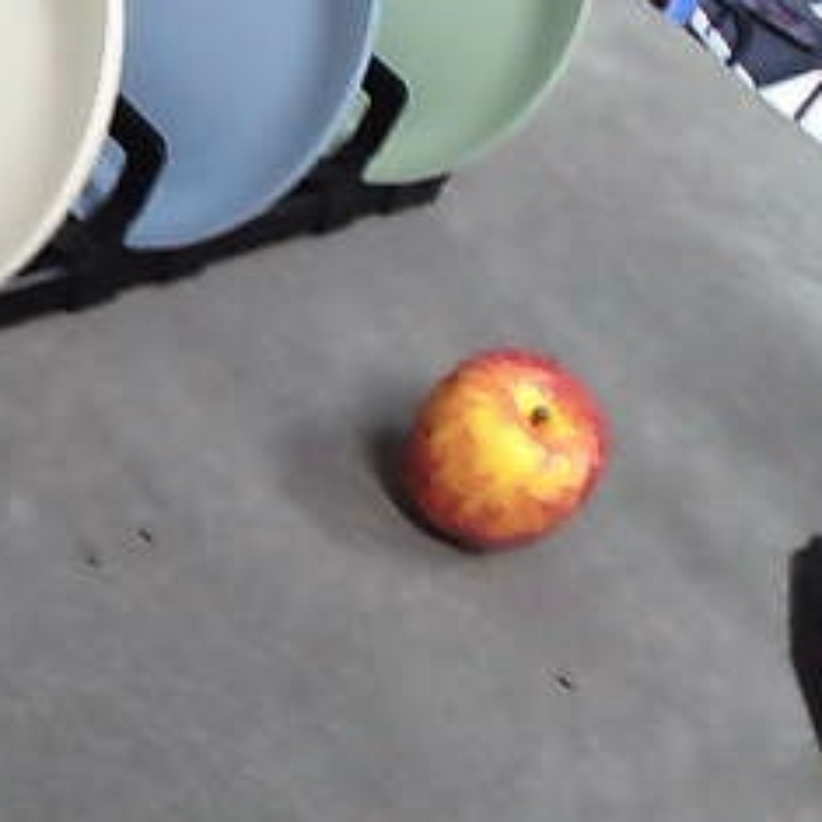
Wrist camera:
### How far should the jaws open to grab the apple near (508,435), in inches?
2.7

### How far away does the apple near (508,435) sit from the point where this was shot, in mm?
592

